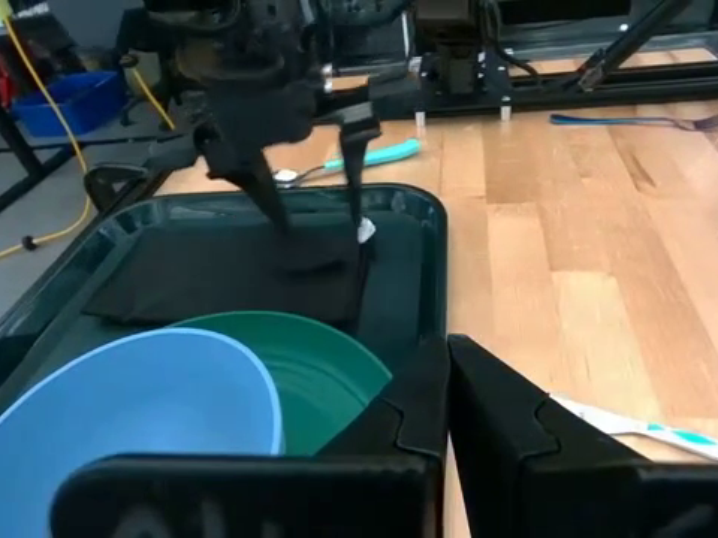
<question>What distance separates pixel (x=17, y=226) from the camera?</question>
<answer>approx. 231.9 cm</answer>
<question>The black mat seen at (x=238, y=284) closer than 20 cm to the lens? (Y/N)</question>
<answer>N</answer>
<question>is pixel (x=287, y=357) more distant from the lens than pixel (x=255, y=396)
(Y/N)</question>
<answer>Y</answer>
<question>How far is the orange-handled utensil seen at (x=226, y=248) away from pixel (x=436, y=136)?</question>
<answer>not in this picture</answer>
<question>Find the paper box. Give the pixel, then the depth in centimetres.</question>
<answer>not in view</answer>
